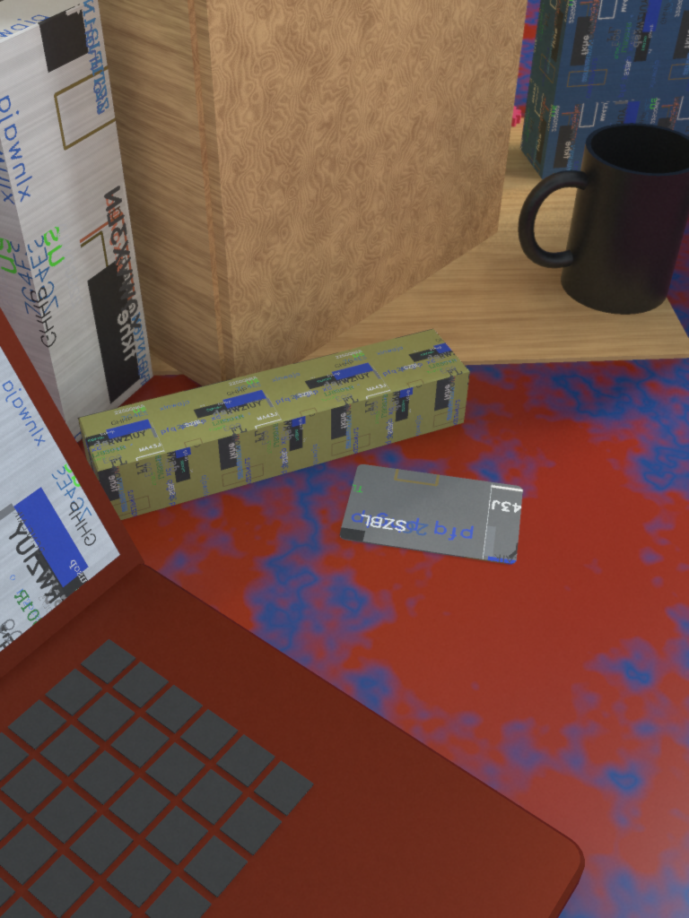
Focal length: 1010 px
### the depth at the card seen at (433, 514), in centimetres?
50.5 cm.

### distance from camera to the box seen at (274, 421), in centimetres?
50.0 cm.

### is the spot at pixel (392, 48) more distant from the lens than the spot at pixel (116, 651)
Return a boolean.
True

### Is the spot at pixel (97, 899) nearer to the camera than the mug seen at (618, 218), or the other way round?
The spot at pixel (97, 899).

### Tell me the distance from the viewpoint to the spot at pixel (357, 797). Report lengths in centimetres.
38.0 cm.

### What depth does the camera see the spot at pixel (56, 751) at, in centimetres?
39.2 cm.

